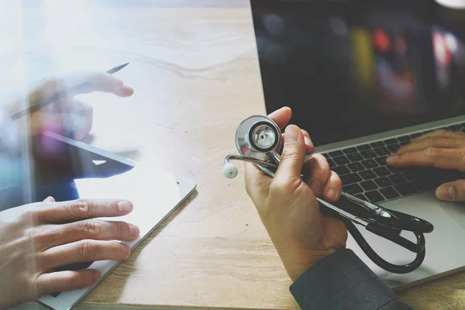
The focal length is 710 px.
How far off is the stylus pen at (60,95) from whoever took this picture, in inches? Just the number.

39.2

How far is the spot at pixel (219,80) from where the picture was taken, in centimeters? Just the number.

107.3

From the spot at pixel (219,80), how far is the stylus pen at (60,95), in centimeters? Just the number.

23.8

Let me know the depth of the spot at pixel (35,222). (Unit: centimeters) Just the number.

82.4

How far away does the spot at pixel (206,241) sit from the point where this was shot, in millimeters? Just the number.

830

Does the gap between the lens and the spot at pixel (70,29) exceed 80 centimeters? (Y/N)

Y

